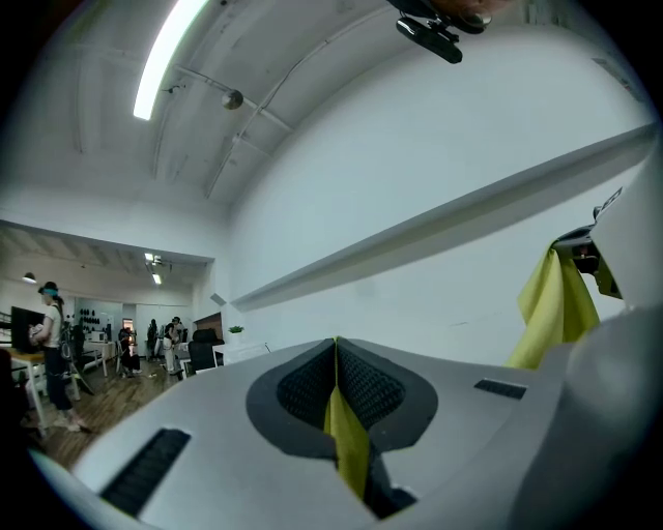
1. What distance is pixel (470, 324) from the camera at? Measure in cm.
52.2 cm.
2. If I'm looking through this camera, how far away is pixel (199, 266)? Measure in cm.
389.2 cm.
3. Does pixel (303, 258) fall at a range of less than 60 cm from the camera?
Nope.
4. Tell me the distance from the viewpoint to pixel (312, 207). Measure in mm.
1009 mm.
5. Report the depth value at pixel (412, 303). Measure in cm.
69.9 cm.
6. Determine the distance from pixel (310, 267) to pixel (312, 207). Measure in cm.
40.3 cm.
